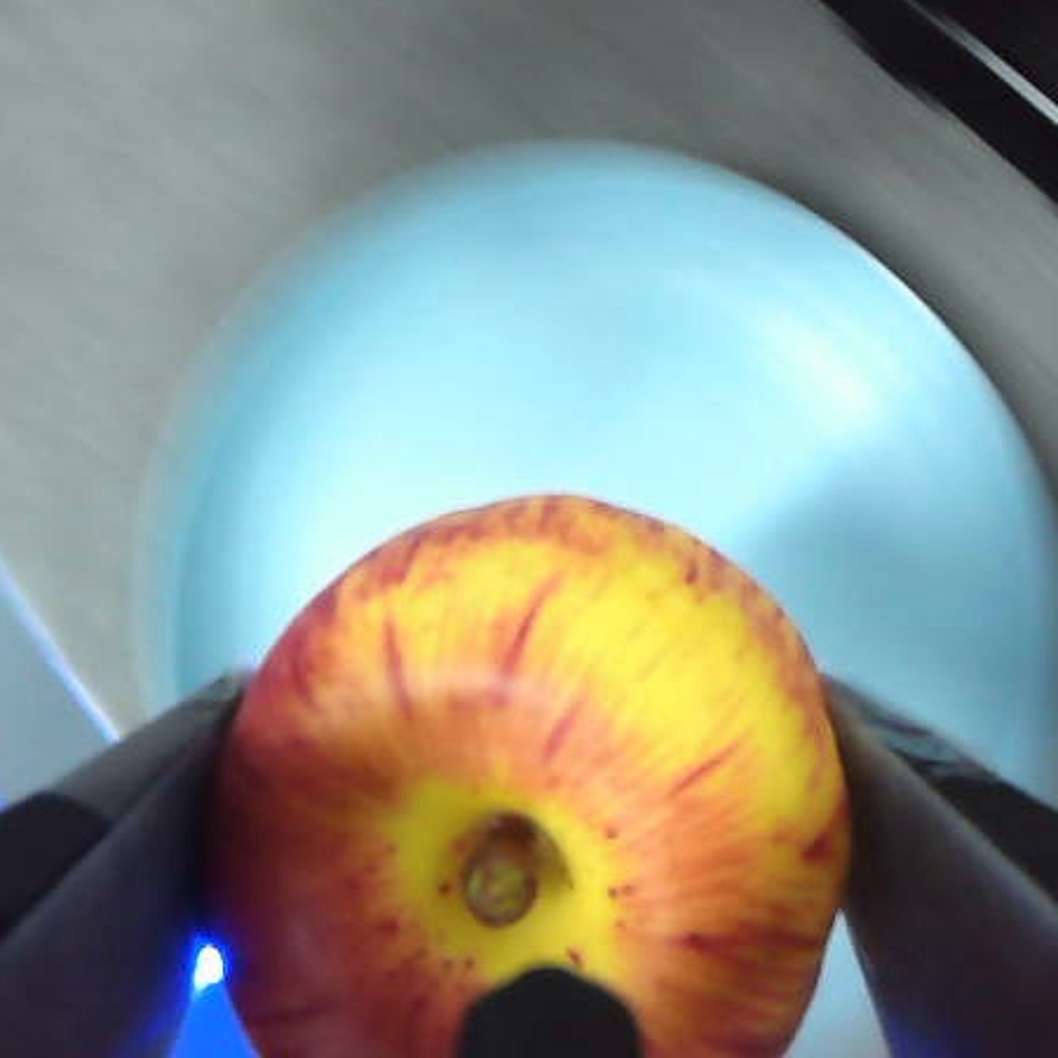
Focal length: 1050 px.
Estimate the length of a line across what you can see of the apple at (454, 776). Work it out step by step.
Actual size ≈ 6.4 cm
Edges: (216, 776), (841, 776)
Apparent size = 841 − 216 = 625 px
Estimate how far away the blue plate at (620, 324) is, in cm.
25.1
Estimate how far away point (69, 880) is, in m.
0.085
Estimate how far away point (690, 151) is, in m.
0.265
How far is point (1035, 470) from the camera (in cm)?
23.9
